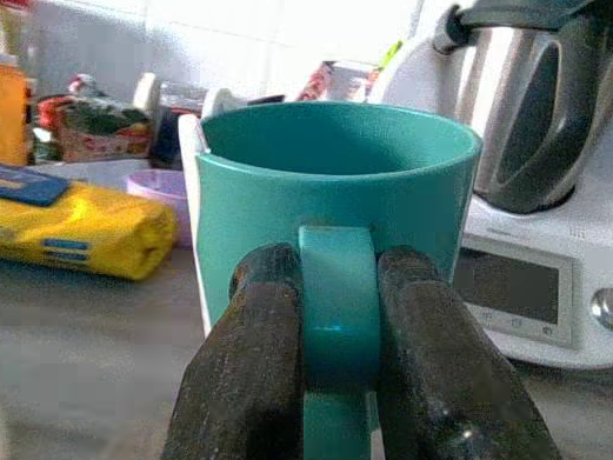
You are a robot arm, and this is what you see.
closer to camera: the spot at (454, 237) or the spot at (95, 387)?
The spot at (454, 237)

whether the spot at (37, 295) is farther from the viewer than the spot at (230, 38)
Reply YES or NO.
NO

Does the spot at (13, 267) appear deeper in the image than the spot at (208, 27)? Reply YES or NO.
NO

Less than 500 mm from the camera: is that where the spot at (104, 47) is? Reply YES or NO.
NO

